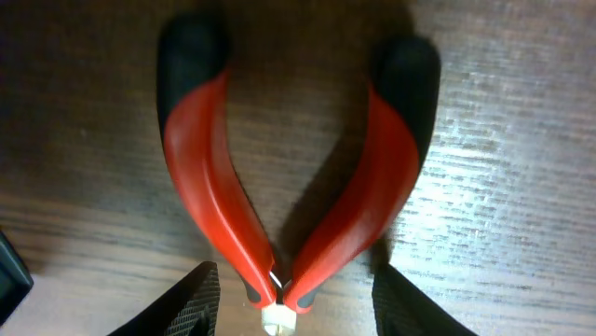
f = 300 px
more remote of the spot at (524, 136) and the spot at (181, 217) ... spot at (181, 217)
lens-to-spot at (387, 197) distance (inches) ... 2.4
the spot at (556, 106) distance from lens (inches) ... 2.3
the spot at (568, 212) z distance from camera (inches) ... 3.0
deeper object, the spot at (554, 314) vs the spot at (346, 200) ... spot at (554, 314)
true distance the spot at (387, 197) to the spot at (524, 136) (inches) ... 1.3
